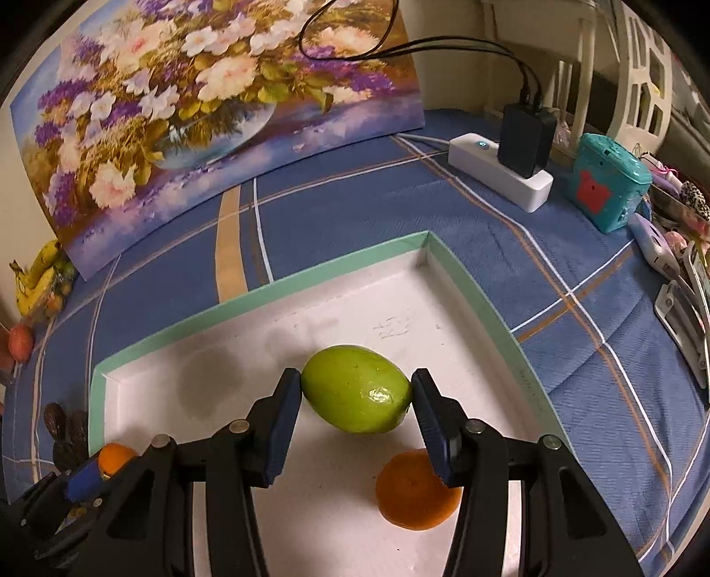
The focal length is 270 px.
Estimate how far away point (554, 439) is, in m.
0.061
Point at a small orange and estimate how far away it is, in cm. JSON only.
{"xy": [412, 497], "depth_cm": 8.6}
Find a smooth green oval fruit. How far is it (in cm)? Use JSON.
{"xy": [351, 385], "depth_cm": 10.2}
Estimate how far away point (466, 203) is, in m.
0.221
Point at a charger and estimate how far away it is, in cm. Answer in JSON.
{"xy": [528, 129], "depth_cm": 15.7}
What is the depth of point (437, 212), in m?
0.217
